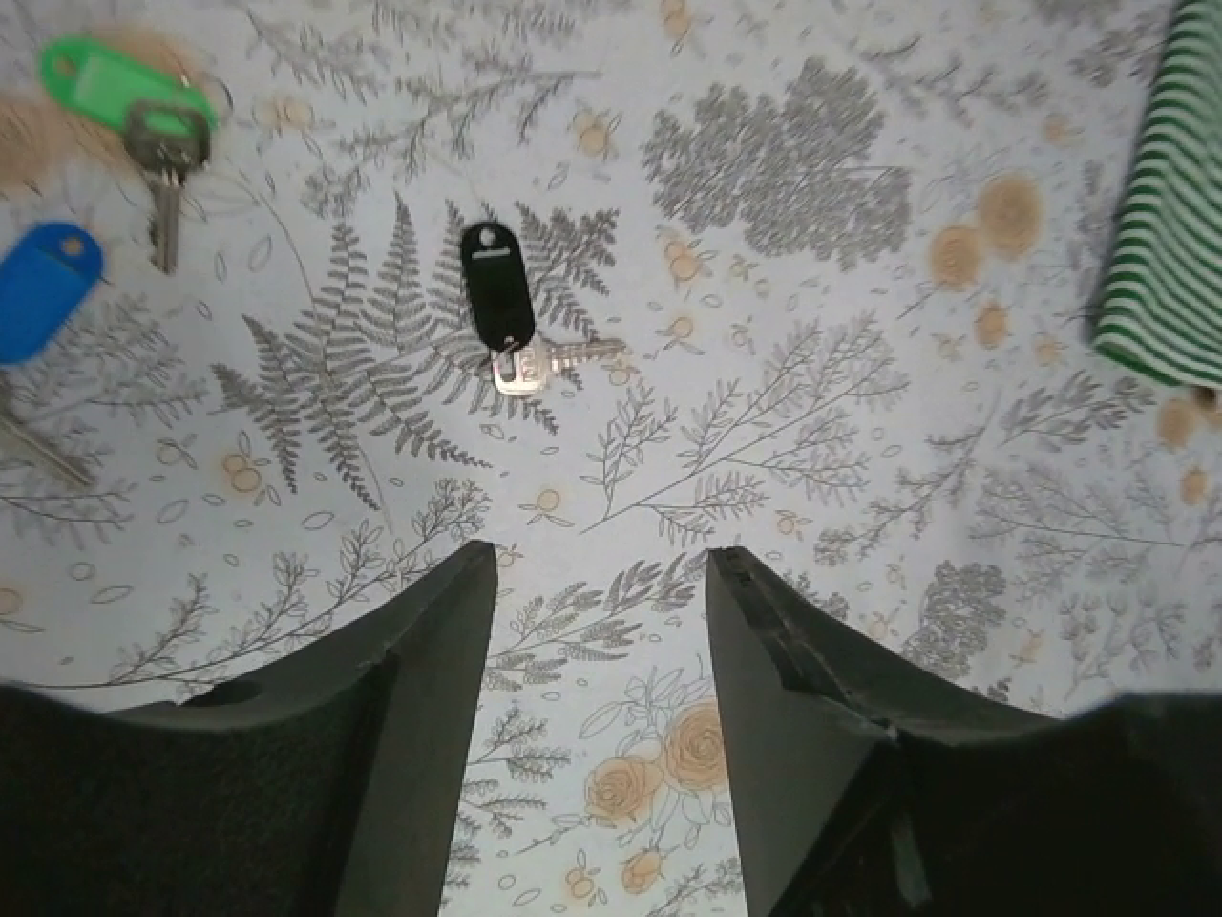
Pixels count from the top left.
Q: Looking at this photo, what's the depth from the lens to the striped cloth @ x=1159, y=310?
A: 37.6 cm
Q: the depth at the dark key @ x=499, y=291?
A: 27.2 cm
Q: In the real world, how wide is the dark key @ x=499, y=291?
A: 2.2 cm
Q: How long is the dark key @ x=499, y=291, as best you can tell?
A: 4.8 cm
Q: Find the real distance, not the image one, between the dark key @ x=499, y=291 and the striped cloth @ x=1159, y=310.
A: 33.9 cm
